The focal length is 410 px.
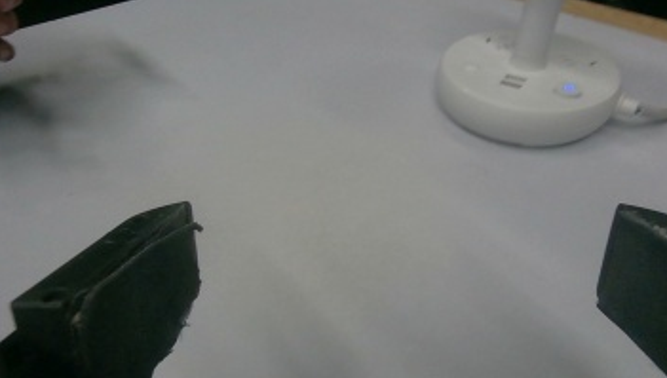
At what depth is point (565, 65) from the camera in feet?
0.88

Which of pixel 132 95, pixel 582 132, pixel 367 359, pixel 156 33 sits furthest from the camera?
pixel 156 33

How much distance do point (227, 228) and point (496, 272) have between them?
0.464 feet

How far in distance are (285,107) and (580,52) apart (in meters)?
0.21

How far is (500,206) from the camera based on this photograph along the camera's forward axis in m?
0.22

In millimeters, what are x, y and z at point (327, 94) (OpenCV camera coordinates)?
(-4, -73, 320)

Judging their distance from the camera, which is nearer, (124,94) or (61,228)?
(61,228)

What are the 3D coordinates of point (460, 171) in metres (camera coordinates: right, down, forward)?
(0.077, -0.010, 0.245)

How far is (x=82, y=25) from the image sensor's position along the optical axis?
1.479 ft

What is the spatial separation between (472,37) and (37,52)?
15.79 inches

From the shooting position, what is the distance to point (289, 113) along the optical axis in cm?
30.5

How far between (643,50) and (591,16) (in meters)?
0.12

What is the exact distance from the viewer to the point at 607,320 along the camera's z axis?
6.70 inches

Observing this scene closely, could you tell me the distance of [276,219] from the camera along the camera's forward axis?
0.755 feet

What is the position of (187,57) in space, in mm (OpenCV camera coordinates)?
(-132, -119, 382)

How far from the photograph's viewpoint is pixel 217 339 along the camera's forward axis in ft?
0.60

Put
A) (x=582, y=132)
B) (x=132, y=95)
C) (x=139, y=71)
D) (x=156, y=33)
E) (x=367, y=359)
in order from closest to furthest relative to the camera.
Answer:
(x=367, y=359), (x=582, y=132), (x=132, y=95), (x=139, y=71), (x=156, y=33)

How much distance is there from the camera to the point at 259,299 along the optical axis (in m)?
0.19

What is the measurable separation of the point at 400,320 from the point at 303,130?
0.15 meters

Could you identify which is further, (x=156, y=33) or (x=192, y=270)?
(x=156, y=33)

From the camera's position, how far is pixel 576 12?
0.44m

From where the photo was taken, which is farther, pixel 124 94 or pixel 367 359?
pixel 124 94

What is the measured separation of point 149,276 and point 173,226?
0.037 ft
